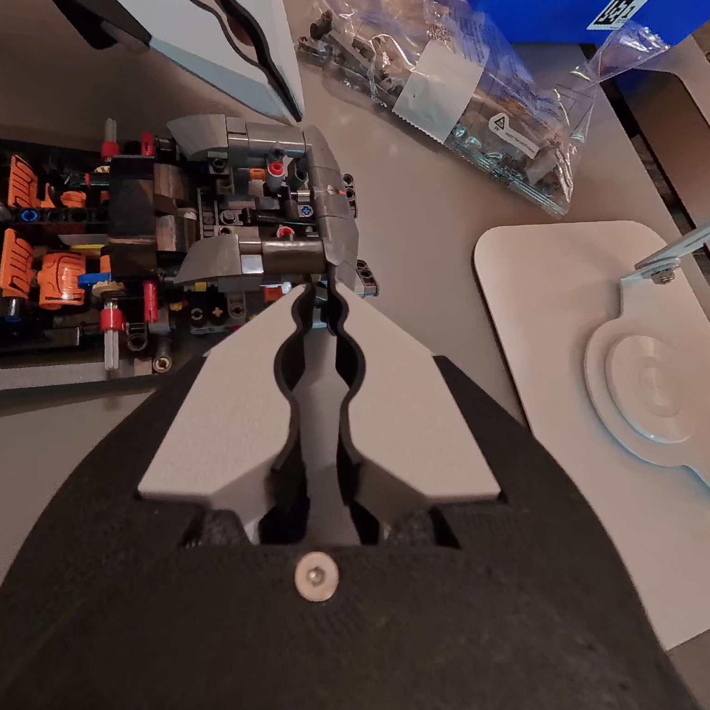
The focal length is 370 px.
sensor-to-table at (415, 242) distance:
0.219 m.
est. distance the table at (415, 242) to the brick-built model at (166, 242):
0.142 m.
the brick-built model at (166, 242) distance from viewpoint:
0.128 m.
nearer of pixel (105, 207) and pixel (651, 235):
Pixel (105, 207).
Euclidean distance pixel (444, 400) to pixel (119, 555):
0.066 m.
